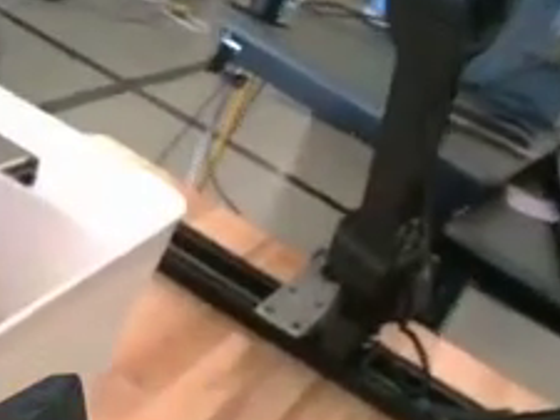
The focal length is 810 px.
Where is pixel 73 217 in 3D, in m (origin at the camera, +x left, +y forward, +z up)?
(0.135, 0.527, -0.005)

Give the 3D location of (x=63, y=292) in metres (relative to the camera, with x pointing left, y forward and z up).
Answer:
(0.102, 0.377, -0.039)

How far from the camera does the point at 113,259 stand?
16.26 inches

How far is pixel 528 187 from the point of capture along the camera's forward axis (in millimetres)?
1542

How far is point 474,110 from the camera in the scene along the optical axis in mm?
1488

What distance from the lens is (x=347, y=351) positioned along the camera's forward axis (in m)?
0.747

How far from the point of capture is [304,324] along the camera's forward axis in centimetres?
76.5

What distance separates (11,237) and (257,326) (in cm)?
29.0

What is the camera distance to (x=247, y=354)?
743 mm

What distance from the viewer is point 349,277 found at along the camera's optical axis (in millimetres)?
715

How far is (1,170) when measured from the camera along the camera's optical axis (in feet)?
1.793

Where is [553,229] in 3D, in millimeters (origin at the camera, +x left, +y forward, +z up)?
(-482, 1421, -36)

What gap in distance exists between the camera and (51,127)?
52.3 centimetres
